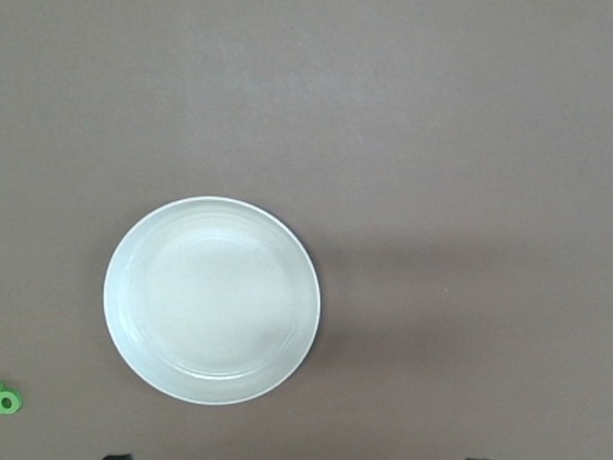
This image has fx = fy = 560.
### Along the viewing direction, how far away is the spot at (x=230, y=417)? (in mm) Number only.
557

### What's the camera depth reading for the beige plate at pixel (x=212, y=299)? (in mm) Number only.
538

### camera to the spot at (x=354, y=146) distance pls
(in mm) Number only.
521

### The spot at (x=243, y=180) — depth? (in mm) Number only.
529

### At what distance from the camera does the spot at (x=25, y=81) appear? (in mm) Number only.
524

